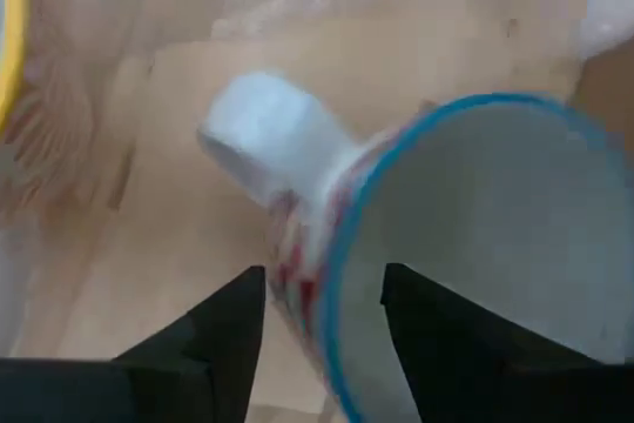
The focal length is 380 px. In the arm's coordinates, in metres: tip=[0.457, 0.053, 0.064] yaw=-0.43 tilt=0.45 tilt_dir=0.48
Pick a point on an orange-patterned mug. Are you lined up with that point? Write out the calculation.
Orange-patterned mug: pixel (0, 103)
Where the gripper would land: (272, 253)
Offset right in the image: about -0.065 m
Offset up in the image: about 0.035 m
Image right, in the arm's axes = (cos(yaw), sin(yaw)) = (cos(-0.43), sin(-0.43)) = (0.909, -0.417)
Image up, in the arm's axes = (-sin(yaw), cos(yaw)) = (0.417, 0.909)
Move = offset right * image right + offset up * image up = -0.065 * (0.909, -0.417) + 0.035 * (0.417, 0.909) = (-0.044, 0.059) m
Goal = tip + move = (0.457, 0.053) + (-0.044, 0.059) = (0.413, 0.112) m
Distance to move = sqrt((-0.044)^2 + 0.059^2) = 0.074 m
Lined up (within 0.02 m)? 0.074 >= 0.02, so no
